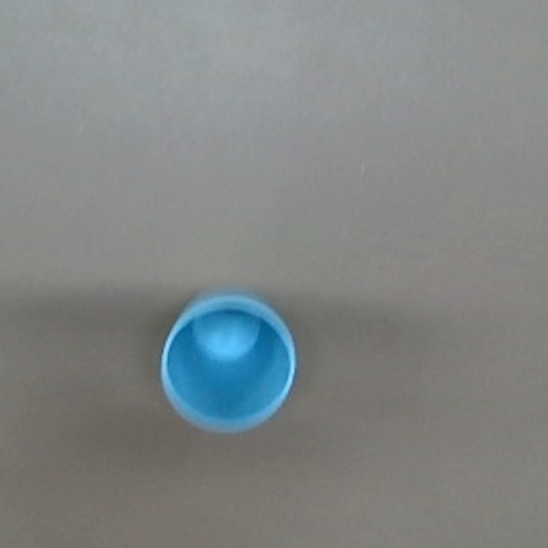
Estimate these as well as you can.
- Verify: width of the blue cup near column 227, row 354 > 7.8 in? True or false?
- false
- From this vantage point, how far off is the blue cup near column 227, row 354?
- roughly 56.2 cm
